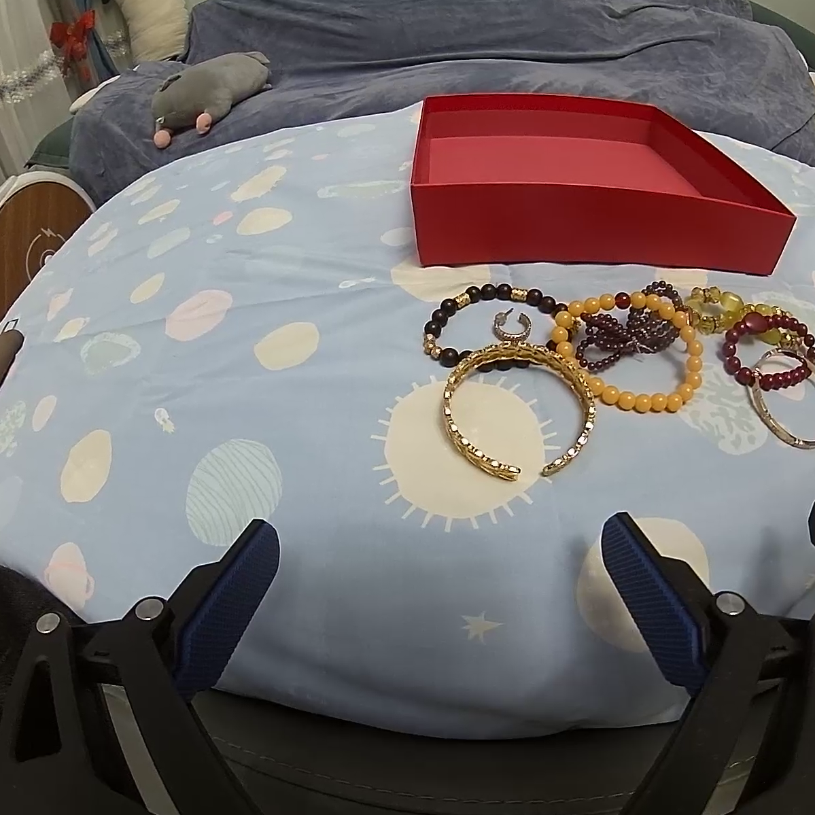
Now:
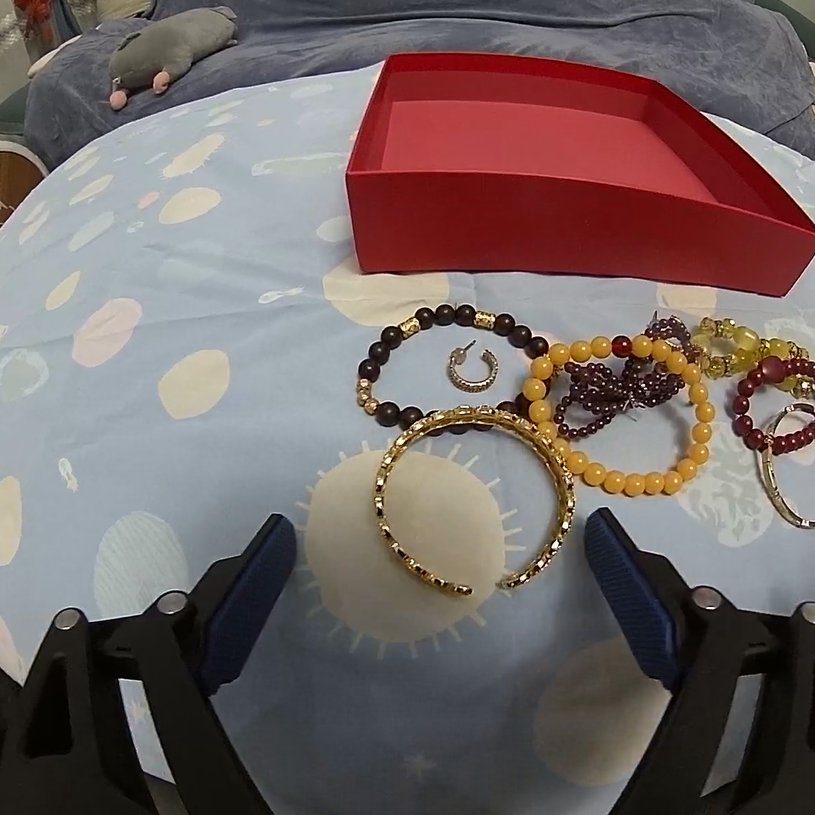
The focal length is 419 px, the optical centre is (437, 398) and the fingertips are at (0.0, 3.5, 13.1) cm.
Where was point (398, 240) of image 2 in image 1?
[451, 240]
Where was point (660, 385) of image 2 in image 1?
[657, 332]
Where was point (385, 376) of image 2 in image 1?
[445, 334]
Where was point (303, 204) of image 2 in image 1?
[366, 219]
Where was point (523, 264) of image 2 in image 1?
[547, 256]
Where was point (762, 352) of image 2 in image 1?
[746, 311]
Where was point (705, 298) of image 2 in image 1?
[698, 277]
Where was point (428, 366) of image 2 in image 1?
[478, 325]
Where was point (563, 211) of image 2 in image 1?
[574, 211]
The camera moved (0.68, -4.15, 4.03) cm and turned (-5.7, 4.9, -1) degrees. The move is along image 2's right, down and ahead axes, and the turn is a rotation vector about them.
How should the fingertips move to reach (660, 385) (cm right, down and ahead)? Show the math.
Match in image 1: (657, 332)
Lens distortion: too large to triangulate
Depth ~ 13.6 cm
Right of the camera ~ 8.0 cm
Down from the camera ~ -0.5 cm
Offset = (right, down, depth) - fingertips = (8.0, -0.5, 13.6) - (0.0, 3.5, 13.1) = (8.0, -4.0, 0.5) cm
Would the fingertips close on that exact spot? no
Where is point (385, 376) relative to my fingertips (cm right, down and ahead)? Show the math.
Match in image 1: (445, 334)
Lens distortion: small
With the camera's turn undone = (445, 334) rotated by (5.7, -4.9, 1) degrees = (410, 290)
Disparity in y = 290 - 376 = -86 px
Pixels from centre = 290 - 398 = -108 px
Depth = (focal length * move down - pixels from centre * move ahead) / disparity = (419 * (-4.15) - (-108) * 4.03) / (-86) = (-1738.85 - (-435.24)) / (-86) = -1303.61 / (-86) = 15.2 cm
Right of the camera = (x - centre x) * depth / focal length = (385 - 437) * 15.2 / 419 = -1.9 cm
Down from the camera = (y - centre y) * depth / focal length = (376 - 398) * 15.2 / 419 = -0.8 cm
Offset = (right, down, depth) - fingertips = (-1.9, -0.8, 15.2) - (0.0, 3.5, 13.1) = (-1.9, -4.3, 2.1) cm
Would the fingertips close on that exact spot? no
